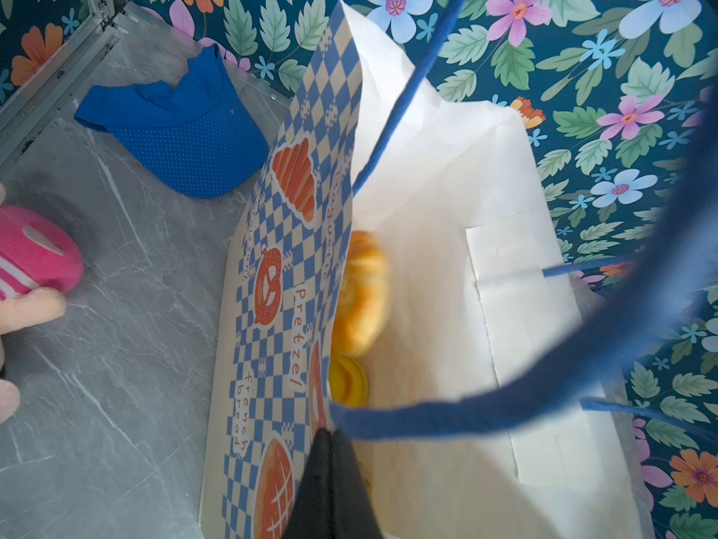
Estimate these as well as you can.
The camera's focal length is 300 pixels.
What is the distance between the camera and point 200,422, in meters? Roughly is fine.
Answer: I'd say 0.29 m.
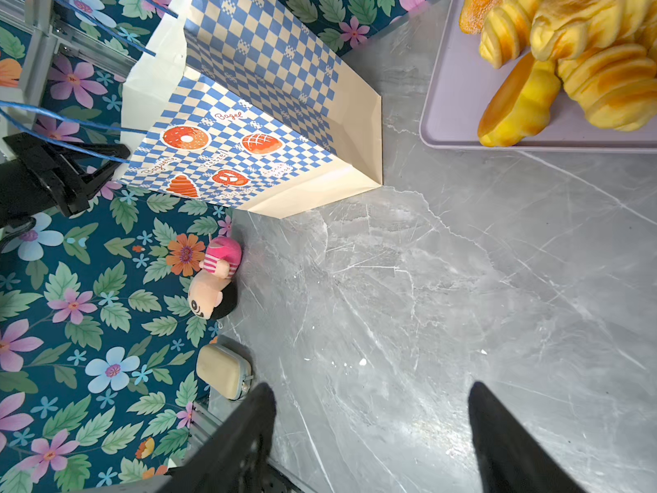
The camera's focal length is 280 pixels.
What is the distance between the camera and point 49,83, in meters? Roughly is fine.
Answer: I'd say 0.64 m.
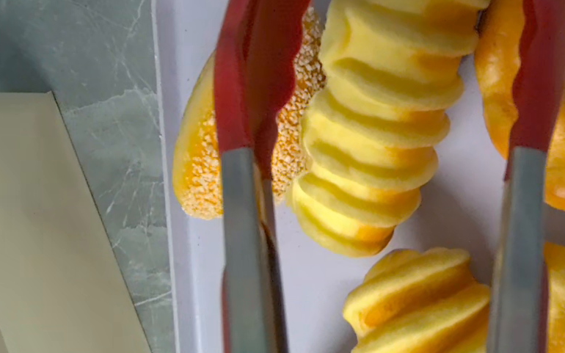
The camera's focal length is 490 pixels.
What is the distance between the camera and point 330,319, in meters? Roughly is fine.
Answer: I'd say 0.26 m.
